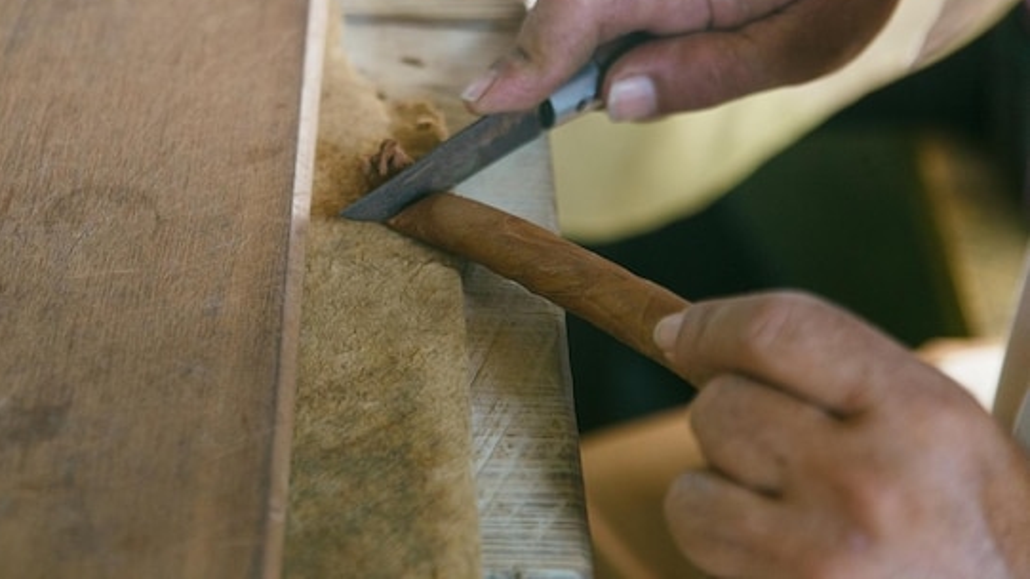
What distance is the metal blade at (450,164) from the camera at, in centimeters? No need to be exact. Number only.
64
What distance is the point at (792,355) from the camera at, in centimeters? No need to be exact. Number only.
54
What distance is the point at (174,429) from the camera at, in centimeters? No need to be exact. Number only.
54
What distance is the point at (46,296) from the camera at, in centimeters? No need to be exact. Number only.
57
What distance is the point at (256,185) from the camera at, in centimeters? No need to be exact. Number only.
60
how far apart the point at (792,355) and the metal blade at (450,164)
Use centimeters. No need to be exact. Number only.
14
